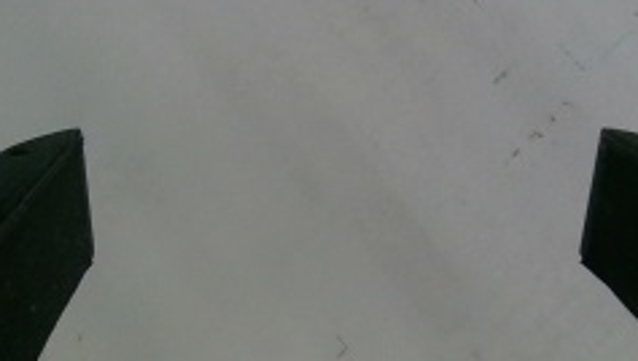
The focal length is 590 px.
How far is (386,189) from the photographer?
9.58 inches

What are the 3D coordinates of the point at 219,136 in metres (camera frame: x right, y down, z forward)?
(-0.042, -0.019, 0.244)

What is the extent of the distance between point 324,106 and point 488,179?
2.86 inches

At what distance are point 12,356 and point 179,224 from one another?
174mm

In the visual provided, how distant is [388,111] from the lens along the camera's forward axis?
0.243 m

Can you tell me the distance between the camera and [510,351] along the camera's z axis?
24.3 cm

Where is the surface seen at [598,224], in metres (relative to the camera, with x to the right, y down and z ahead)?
(0.045, 0.007, 0.099)

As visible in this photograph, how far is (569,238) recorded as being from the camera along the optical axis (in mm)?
243

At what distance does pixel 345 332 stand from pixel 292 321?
2.2 centimetres

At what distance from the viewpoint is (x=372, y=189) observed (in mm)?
243

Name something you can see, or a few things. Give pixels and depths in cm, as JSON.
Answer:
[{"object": "white sheet", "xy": [316, 4], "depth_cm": 24.3}]

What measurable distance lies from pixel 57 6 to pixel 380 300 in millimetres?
186

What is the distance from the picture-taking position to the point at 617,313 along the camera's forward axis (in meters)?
0.243

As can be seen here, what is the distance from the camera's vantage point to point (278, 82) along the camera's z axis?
0.243 m

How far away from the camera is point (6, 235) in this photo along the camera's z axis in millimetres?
68
